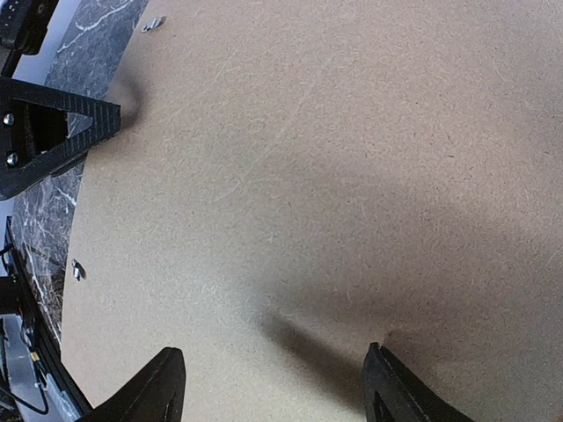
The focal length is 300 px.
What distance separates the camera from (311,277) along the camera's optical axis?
0.110 m

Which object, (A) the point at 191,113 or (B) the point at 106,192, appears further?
(B) the point at 106,192

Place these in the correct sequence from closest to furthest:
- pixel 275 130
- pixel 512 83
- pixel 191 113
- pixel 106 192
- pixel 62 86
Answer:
pixel 512 83, pixel 275 130, pixel 191 113, pixel 106 192, pixel 62 86

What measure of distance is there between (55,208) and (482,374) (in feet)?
1.294

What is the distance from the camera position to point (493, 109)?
79 millimetres

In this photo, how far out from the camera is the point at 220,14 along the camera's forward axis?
0.141 meters

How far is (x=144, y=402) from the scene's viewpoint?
2.52 inches

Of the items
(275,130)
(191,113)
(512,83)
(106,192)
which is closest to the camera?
(512,83)

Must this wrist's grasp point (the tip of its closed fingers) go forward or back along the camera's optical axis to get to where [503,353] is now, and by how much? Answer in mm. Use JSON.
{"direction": "back", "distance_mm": 21}

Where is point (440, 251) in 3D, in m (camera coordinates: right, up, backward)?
(0.055, -0.013, -0.088)

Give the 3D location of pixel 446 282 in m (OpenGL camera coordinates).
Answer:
(0.057, -0.023, -0.086)

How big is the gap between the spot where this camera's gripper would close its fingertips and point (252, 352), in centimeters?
3.1

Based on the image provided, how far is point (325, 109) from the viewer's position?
0.110 meters

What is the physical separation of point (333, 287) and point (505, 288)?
61mm

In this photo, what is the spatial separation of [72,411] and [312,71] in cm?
42.8

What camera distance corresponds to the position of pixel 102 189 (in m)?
0.183

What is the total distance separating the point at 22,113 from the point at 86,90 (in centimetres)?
18.7

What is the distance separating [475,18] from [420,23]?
0.023 metres

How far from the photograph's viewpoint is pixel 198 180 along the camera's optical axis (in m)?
0.139

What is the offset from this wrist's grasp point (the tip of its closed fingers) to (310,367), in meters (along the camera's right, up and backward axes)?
(0.014, -0.010, -0.014)

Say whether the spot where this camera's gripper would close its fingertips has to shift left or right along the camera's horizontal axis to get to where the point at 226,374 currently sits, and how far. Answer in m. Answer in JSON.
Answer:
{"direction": "left", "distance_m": 0.023}

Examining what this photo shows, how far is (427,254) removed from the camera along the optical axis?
0.296 feet

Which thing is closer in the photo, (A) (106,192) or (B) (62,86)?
(A) (106,192)

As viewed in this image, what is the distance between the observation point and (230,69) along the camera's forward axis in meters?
0.134

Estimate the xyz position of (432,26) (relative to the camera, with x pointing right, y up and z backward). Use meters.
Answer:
(0.061, 0.071, -0.089)

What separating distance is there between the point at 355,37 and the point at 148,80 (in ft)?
0.413
